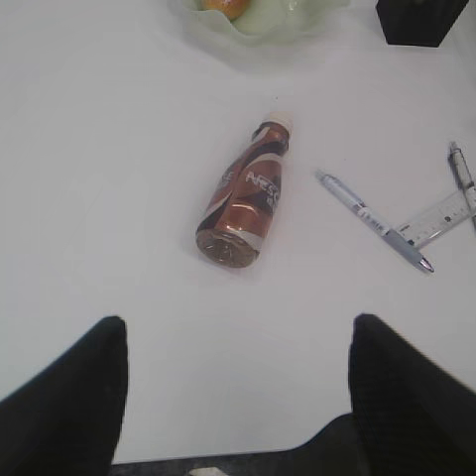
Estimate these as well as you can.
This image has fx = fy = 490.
I'm about to grab the bottle. How wide is it, in centimetres? Just the number.
5.3
What is the distance between the blue-and-white pen at x=327, y=180 and the bottle at x=233, y=228, measured point to point, in centimetres? Just the number.
14.7
Seen from the camera, which is farther off, the bottle or the blue-and-white pen at x=327, y=180?
blue-and-white pen
